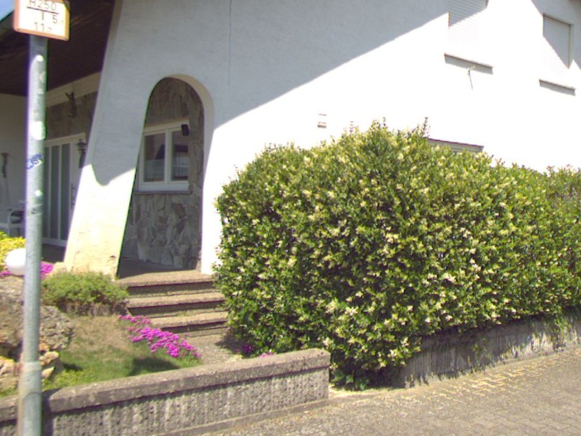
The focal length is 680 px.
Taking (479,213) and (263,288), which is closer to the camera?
(479,213)

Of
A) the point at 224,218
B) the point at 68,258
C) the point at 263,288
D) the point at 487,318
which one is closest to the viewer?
the point at 487,318

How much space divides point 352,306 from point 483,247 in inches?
47.3

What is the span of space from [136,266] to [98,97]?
2789 millimetres

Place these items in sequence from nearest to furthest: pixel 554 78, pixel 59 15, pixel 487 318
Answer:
1. pixel 59 15
2. pixel 487 318
3. pixel 554 78

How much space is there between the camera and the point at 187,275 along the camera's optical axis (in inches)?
344

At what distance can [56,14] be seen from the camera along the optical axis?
11.8 feet

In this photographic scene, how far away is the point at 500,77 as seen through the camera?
483 inches

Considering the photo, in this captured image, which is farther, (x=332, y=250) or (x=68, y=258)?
(x=68, y=258)

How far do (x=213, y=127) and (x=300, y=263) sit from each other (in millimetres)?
3355

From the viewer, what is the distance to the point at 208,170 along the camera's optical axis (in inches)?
354

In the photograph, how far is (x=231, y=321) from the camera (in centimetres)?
679

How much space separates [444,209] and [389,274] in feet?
2.23

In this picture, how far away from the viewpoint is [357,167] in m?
5.58

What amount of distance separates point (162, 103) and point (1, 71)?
3838mm

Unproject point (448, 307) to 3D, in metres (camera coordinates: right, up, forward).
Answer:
(1.29, -0.71, 5.42)

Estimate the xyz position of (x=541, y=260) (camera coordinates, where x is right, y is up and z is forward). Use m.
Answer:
(2.39, -0.39, 6.21)

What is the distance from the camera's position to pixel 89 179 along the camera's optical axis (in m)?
7.97

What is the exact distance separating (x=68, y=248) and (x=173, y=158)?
9.87 ft

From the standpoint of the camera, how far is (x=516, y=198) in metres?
5.88

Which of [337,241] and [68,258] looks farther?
[68,258]

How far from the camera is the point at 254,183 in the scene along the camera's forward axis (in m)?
6.81

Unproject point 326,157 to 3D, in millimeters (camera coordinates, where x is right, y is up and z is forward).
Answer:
(335, 519, 6009)
